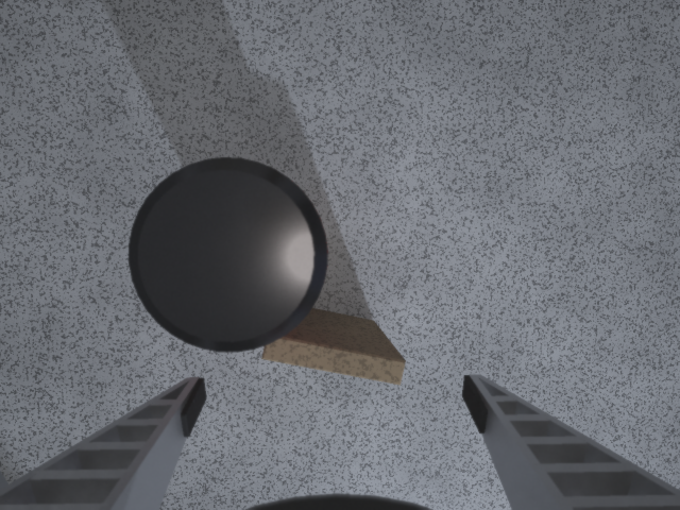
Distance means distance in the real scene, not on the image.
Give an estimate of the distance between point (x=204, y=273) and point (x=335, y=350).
76 mm.
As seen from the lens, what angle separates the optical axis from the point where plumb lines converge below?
6°.
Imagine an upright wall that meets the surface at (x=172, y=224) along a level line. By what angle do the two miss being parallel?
90°.
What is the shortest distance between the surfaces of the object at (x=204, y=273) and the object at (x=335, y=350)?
8 mm.
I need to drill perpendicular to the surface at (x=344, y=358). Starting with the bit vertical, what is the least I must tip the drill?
0°.
